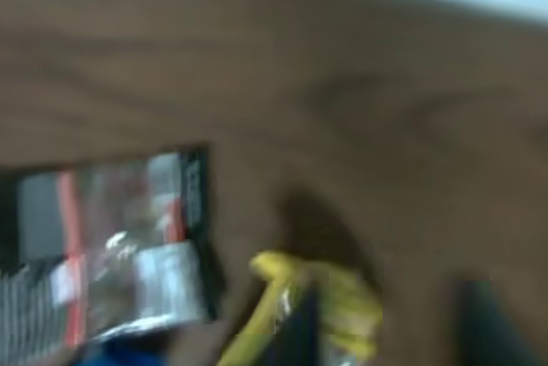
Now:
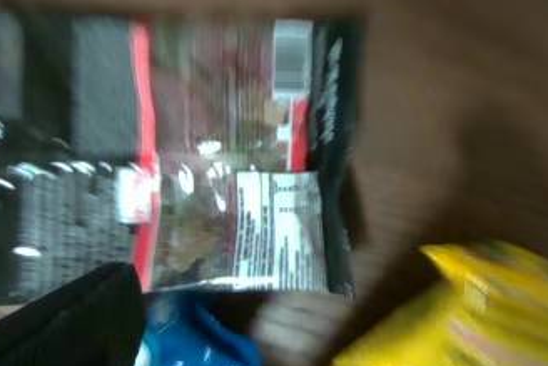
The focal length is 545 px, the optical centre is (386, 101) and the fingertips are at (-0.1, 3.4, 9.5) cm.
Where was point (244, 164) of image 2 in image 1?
[141, 245]
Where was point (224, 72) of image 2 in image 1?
[120, 193]
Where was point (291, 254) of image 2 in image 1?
[179, 298]
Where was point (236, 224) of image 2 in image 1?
[139, 285]
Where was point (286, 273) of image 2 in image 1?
[177, 310]
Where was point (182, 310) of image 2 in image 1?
[107, 350]
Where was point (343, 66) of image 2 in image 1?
[201, 175]
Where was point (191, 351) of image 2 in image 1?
out of view
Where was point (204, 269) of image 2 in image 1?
[119, 323]
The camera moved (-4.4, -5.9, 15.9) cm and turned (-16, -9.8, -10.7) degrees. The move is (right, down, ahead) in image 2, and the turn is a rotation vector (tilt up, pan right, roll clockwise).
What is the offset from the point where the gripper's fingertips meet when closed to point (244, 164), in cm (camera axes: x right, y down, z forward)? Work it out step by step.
Match in image 1: (141, 245)
Lens distortion: small
Without the rotation = (141, 245) rotated by (16, 9.8, 10.7) degrees = (243, 51)
Shift in y = 51 - 164 = -113 px
Pixels from centre = 51 - 101 = -50 px
Depth = (focal length * move down - pixels from centre * move ahead) / shift = (545 * (-5.9) - (-50) * 15.9) / (-113) = (-3215.5 - (-795)) / (-113) = -2420.5 / (-113) = 21.4 cm
Right of the camera = (x - centre x) * depth / focal length = (244 - 386) * 21.4 / 545 = -5.6 cm
Down from the camera = (y - centre y) * depth / focal length = (164 - 101) * 21.4 / 545 = 2.5 cm
From the fingertips = (right, down, depth) - fingertips = (-5.6, 2.5, 21.4) - (-0.1, 3.4, 9.5) = (-5.5, -0.9, 11.9) cm
Would the fingertips close on that exact spot? no
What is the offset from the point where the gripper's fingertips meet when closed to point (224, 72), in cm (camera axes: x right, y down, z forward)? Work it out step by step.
Match in image 1: (120, 193)
Lens distortion: small
Without the rotation = (120, 193) rotated by (16, 9.8, 10.7) degrees = (229, 0)
Shift in y = 0 - 72 = -72 px
Pixels from centre = 0 - 101 = -101 px
Depth = (focal length * move down - pixels from centre * move ahead) / shift = (545 * (-5.9) - (-101) * 15.9) / (-72) = (-3215.5 - (-1605.9)) / (-72) = -1609.6 / (-72) = 22.4 cm
Right of the camera = (x - centre x) * depth / focal length = (224 - 386) * 22.4 / 545 = -6.7 cm
Down from the camera = (y - centre y) * depth / focal length = (72 - 101) * 22.4 / 545 = -1.2 cm
From the fingertips = (right, down, depth) - fingertips = (-6.7, -1.2, 22.4) - (-0.1, 3.4, 9.5) = (-6.6, -4.6, 12.9) cm
Would the fingertips close on that exact spot? no
